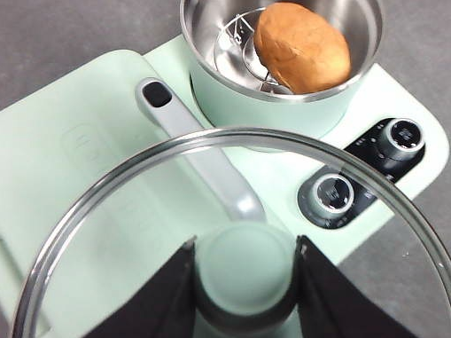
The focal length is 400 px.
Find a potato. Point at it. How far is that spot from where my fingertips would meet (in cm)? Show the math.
Where the fingertips would meet: at (249, 252), depth ≈ 12.3 cm
Potato: at (301, 48), depth ≈ 30.5 cm
Forward = object depth − fingertip depth = 30.5 − 12.3 = 18.2 cm
Right of the fingertips ≈ 4.1 cm
Down from the fingertips ≈ -11.1 cm
Distance = √(forward² + right² + down²) = √(18.2² + 4.1² + (-11.1)²) = 21.7 cm
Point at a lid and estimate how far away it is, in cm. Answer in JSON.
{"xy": [239, 209], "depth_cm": 26.4}
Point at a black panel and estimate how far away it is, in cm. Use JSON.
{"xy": [369, 149], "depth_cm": 35.5}
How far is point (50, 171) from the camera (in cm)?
30.4
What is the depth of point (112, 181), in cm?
16.5
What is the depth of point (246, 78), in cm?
36.0
